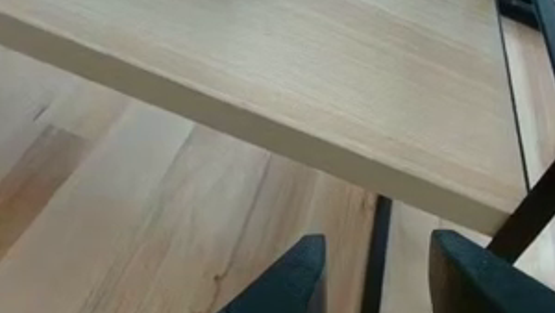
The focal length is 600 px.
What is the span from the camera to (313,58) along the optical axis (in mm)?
214

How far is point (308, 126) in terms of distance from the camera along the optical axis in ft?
0.600

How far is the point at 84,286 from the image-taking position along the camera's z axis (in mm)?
292

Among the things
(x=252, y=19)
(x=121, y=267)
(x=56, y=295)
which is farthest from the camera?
(x=121, y=267)

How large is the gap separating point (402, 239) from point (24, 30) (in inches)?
10.47

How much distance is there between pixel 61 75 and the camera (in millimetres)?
401

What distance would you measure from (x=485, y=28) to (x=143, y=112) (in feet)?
0.728

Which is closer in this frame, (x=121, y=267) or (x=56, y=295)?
(x=56, y=295)

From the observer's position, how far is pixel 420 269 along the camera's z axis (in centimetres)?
36.5

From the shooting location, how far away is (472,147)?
20.2 centimetres

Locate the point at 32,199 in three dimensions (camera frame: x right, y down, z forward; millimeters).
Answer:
(-126, 22, 320)

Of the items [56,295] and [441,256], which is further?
[56,295]

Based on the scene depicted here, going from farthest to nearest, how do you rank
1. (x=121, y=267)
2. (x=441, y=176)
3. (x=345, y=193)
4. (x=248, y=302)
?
(x=345, y=193), (x=121, y=267), (x=441, y=176), (x=248, y=302)

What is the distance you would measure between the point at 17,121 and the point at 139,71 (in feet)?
0.681

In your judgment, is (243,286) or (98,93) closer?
(243,286)

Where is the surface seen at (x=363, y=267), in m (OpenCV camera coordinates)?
(0.051, 0.066, 0.352)

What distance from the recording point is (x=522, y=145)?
0.214 m

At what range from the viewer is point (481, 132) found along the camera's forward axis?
0.695 feet

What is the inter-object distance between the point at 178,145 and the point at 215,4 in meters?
0.174

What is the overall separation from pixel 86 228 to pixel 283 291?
0.256m

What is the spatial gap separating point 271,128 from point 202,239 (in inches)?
6.49

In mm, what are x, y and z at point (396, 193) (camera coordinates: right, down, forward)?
(37, 11, 184)

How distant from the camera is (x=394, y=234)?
0.381 m
